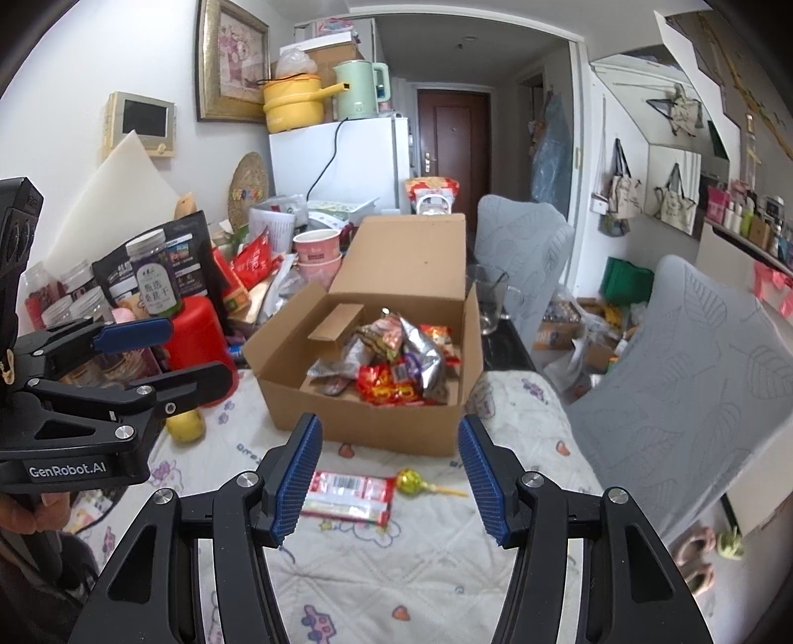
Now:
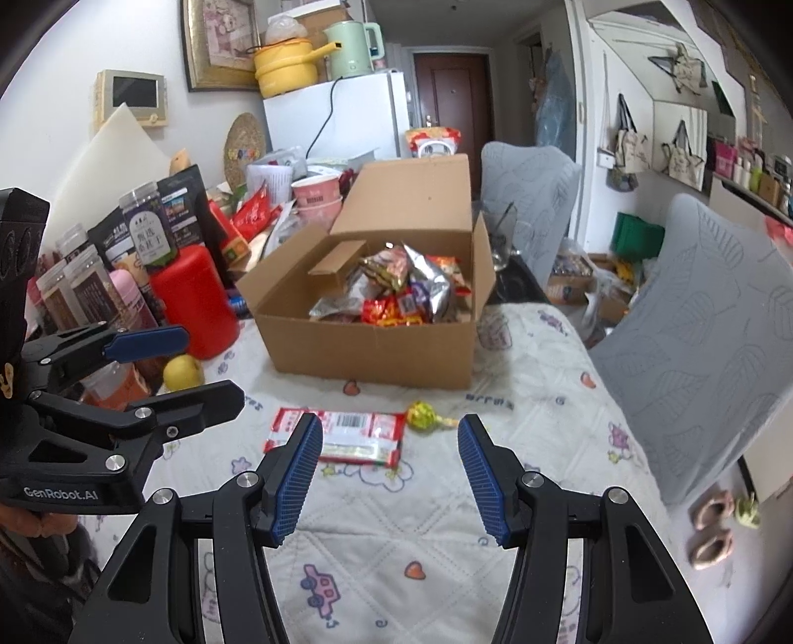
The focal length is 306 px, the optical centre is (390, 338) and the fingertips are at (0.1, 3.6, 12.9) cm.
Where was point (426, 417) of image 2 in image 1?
[414, 483]
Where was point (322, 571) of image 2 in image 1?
[320, 611]
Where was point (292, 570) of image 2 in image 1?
[293, 609]
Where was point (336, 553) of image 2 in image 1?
[332, 596]
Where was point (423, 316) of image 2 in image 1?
[414, 387]
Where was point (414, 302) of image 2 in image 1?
[406, 372]
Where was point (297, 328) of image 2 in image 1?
[298, 395]
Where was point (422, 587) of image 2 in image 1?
[407, 626]
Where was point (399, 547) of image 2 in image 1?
[387, 594]
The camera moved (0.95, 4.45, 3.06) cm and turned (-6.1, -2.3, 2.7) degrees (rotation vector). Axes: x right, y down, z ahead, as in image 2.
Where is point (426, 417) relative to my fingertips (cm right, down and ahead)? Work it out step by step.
In image 1: (414, 483)
Lens distortion: too large to triangulate
Estimated depth ≈ 27.2 cm
Right of the camera ≈ 3.3 cm
Down from the camera ≈ 7.2 cm
From the fingertips = (right, down, depth) − fingertips = (3.3, 7.2, 27.2) − (0.1, 3.6, 12.9) = (3.2, 3.6, 14.3) cm
Would the fingertips close on that exact spot? no
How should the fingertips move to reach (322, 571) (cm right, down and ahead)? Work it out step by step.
In image 1: (320, 611)
Lens distortion: too large to triangulate
Estimated depth ≈ 18.2 cm
Right of the camera ≈ -5.3 cm
Down from the camera ≈ 18.1 cm
From the fingertips = (right, down, depth) − fingertips = (-5.3, 18.1, 18.2) − (0.1, 3.6, 12.9) = (-5.4, 14.5, 5.3) cm
Would the fingertips close on that exact spot? no
